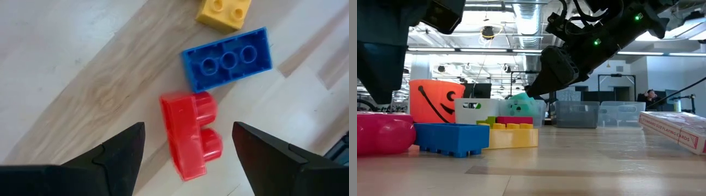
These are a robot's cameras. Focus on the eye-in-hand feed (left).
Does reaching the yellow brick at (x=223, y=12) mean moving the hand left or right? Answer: right
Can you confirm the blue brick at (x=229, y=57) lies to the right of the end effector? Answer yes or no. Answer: yes
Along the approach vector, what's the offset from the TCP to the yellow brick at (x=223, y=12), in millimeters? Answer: 42 millimeters
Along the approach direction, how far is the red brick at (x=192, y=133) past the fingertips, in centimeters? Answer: 1.4 centimeters
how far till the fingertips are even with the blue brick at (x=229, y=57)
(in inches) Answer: 1.6 inches
